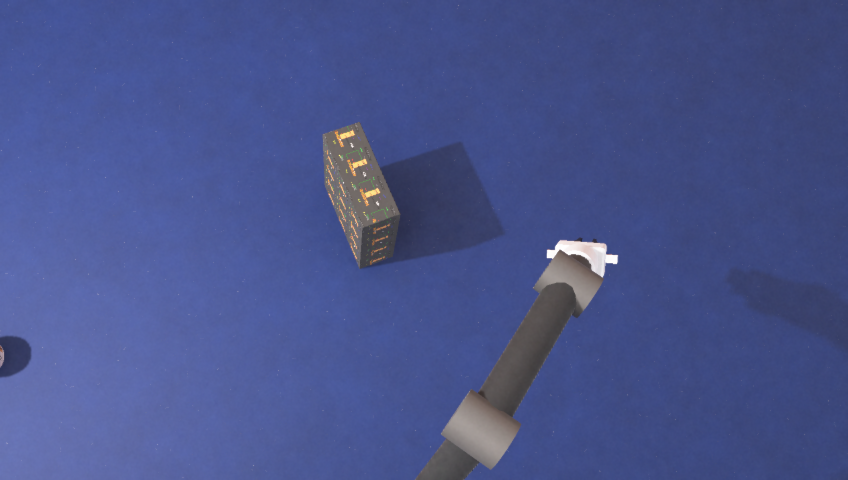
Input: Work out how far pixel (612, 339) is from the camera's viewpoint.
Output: About 1.46 m.
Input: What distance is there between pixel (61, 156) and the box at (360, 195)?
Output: Roughly 0.57 m in a straight line.
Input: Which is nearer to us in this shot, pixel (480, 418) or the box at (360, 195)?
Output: It looks like pixel (480, 418) is nearer.
